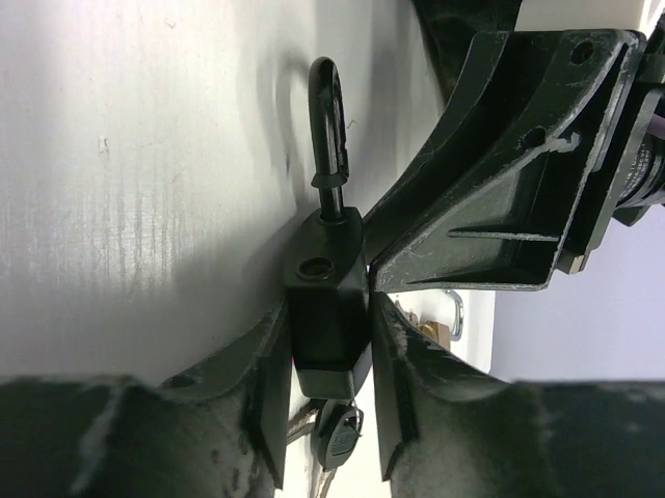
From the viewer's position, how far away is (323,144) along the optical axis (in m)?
0.133

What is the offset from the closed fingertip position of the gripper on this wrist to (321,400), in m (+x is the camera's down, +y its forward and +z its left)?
(0.045, 0.020, 0.005)

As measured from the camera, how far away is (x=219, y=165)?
122 millimetres

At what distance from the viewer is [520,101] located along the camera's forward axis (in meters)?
0.165

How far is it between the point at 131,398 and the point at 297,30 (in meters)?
0.152

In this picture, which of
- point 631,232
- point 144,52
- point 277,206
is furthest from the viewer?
point 631,232

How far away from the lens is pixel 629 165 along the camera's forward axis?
160 mm

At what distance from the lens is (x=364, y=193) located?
0.211m

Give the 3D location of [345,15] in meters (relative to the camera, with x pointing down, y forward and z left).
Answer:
(-0.106, 0.182, -0.003)

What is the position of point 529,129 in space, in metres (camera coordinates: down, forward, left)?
(-0.043, 0.146, -0.069)

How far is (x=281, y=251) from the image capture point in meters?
0.152

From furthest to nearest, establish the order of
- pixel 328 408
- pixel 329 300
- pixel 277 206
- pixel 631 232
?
pixel 631 232
pixel 328 408
pixel 277 206
pixel 329 300

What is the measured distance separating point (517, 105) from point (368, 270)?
0.306 ft

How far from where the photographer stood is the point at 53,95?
8.1 centimetres

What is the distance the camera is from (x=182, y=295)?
113mm

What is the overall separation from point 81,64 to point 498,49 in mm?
153

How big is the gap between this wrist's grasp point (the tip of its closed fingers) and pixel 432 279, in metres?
0.042

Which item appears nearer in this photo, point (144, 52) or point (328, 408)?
point (144, 52)

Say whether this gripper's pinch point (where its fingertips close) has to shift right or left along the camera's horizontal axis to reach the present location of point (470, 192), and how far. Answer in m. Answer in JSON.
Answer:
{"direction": "right", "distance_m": 0.050}

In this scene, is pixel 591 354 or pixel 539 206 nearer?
pixel 539 206

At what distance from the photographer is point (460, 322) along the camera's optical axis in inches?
16.34

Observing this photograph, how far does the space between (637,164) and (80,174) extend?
210 millimetres

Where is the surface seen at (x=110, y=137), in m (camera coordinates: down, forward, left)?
(-0.026, 0.092, 0.052)

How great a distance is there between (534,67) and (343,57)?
8.1 centimetres

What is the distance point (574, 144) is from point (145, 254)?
0.492 ft

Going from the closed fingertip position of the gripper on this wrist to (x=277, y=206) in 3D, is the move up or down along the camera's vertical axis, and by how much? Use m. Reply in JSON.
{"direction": "up", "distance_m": 0.034}

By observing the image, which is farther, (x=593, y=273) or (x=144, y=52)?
(x=593, y=273)
